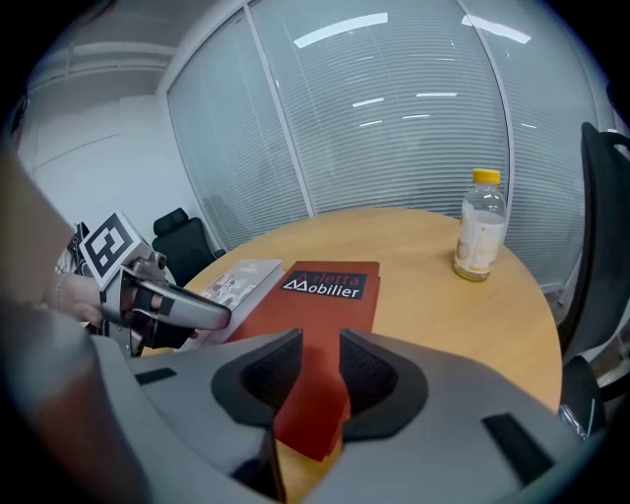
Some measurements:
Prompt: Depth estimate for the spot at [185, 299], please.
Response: The depth of the spot at [185, 299] is 11.9 centimetres.

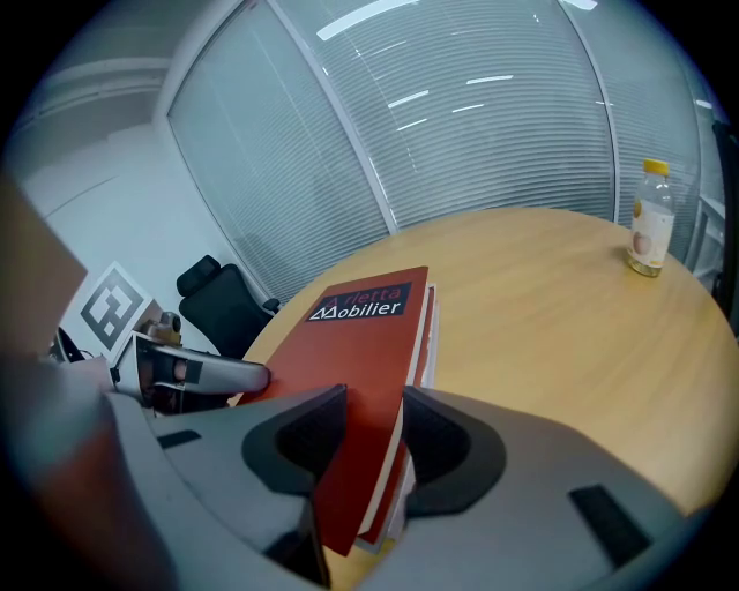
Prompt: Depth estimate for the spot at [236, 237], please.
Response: The depth of the spot at [236, 237] is 99.7 centimetres.

